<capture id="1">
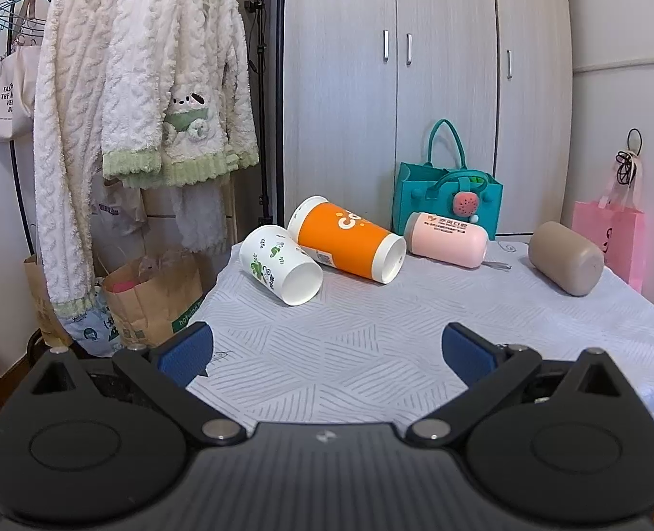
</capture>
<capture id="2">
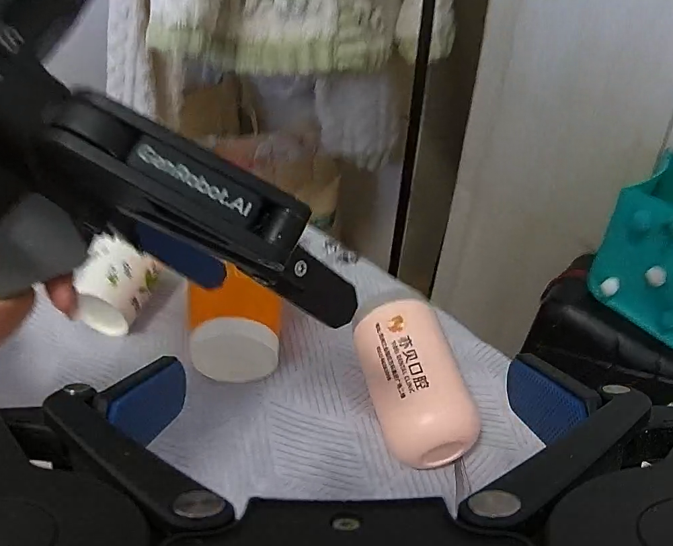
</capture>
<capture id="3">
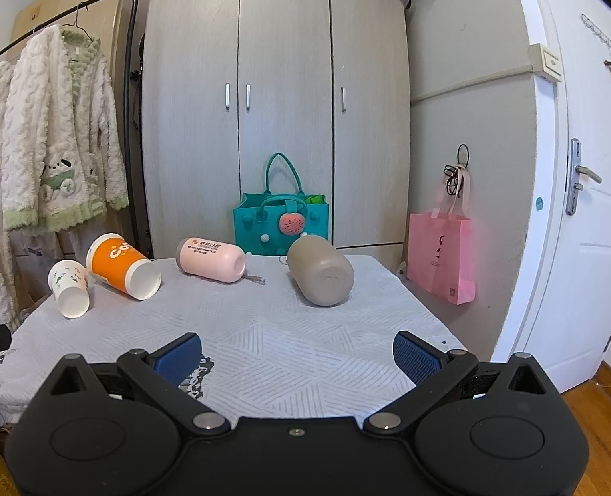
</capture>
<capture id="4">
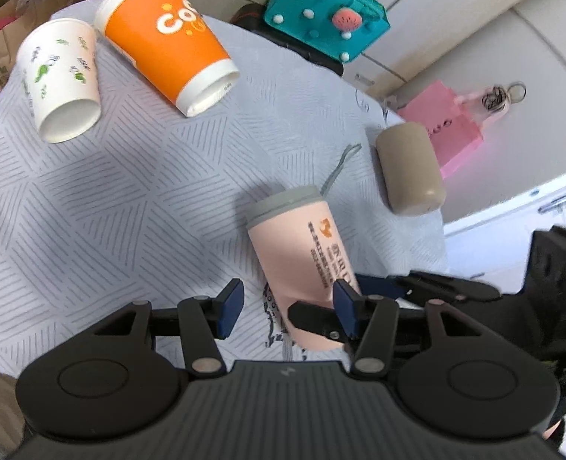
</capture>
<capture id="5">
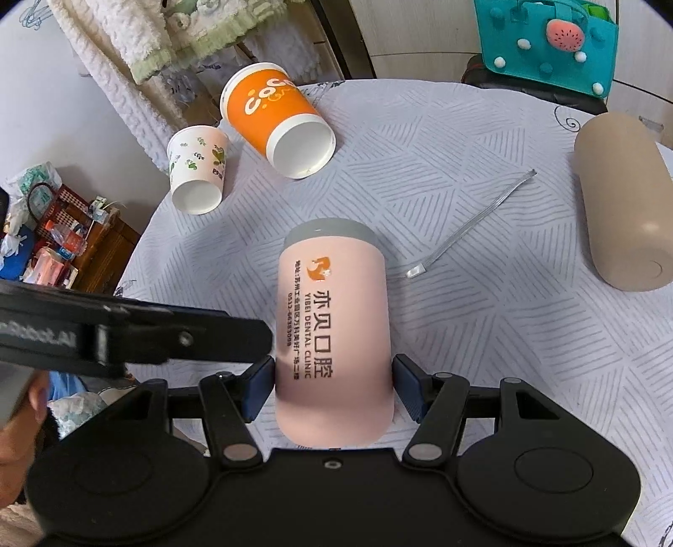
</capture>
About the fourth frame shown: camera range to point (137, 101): 199 millimetres
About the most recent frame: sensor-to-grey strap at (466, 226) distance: 204 millimetres
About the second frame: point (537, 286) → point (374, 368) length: 747 millimetres
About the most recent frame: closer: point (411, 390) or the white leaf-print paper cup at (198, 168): point (411, 390)
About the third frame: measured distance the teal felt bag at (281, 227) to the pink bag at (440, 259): 537 millimetres
